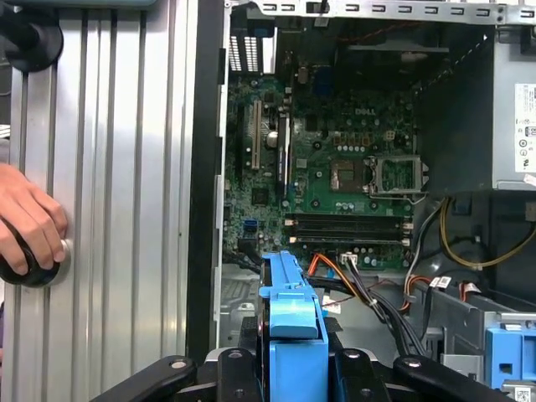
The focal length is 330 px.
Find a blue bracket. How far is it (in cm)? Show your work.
Position in the image: (289, 314)
Edge pixels: (269, 330), (323, 324)
Size in the image = √((323 − 269)² + (330 − 324)²) = 54 px
Physical size ≈ 2.1 cm
Depth = focal length × physical size / size in the image = 330 × 2.1 / 54 = 12.8 cm
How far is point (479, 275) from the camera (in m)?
0.417
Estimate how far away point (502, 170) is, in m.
0.284
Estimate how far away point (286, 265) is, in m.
0.186
